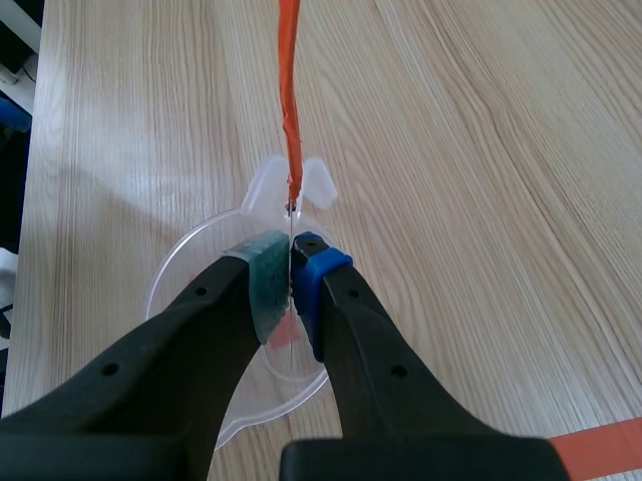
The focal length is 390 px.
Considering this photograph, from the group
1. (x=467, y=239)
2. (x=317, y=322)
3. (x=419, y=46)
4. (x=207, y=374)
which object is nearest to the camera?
(x=207, y=374)

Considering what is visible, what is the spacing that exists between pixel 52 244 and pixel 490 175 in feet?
1.120

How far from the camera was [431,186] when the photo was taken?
267 millimetres

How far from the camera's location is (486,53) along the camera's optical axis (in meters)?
0.300

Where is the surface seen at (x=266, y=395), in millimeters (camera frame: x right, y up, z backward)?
(-37, -94, -235)

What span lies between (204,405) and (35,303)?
0.966 feet

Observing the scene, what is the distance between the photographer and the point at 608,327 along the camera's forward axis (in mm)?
212

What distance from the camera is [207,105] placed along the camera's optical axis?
340 mm

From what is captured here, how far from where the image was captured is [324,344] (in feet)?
0.339

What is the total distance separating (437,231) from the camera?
25.4cm

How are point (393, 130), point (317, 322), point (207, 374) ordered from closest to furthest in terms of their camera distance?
point (207, 374), point (317, 322), point (393, 130)

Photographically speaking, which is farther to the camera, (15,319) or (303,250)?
(15,319)

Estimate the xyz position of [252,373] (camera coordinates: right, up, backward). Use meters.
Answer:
(-0.046, -0.083, -0.242)

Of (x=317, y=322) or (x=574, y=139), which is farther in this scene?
(x=574, y=139)

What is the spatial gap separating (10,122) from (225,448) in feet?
0.781

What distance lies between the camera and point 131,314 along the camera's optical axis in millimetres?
278

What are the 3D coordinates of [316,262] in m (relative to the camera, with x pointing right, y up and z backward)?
(-0.003, -0.006, -0.103)

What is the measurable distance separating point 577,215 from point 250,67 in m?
0.283

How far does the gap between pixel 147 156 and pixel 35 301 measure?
0.143m

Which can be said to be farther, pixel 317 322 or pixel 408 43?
pixel 408 43

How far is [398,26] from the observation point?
33.0cm

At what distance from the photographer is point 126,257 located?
29.8 cm

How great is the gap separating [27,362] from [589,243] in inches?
15.20
